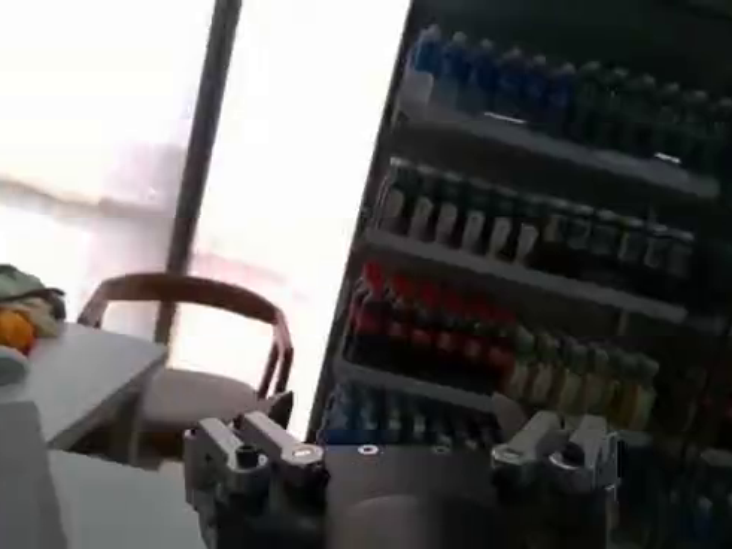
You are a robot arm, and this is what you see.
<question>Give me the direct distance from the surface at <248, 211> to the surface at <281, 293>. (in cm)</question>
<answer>The distance of the surface at <248, 211> from the surface at <281, 293> is about 33.6 cm.</answer>
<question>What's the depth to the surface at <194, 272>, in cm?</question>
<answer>In this image, the depth of the surface at <194, 272> is roughly 189.7 cm.</answer>
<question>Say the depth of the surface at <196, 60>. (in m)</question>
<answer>The range from the camera to the surface at <196, 60> is 1.804 m.</answer>
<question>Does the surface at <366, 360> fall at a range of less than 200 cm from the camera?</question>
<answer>Yes.</answer>
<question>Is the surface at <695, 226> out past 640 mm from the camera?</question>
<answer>Yes.</answer>
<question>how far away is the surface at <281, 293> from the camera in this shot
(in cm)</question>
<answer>The distance between the lens and the surface at <281, 293> is 189.3 cm.</answer>
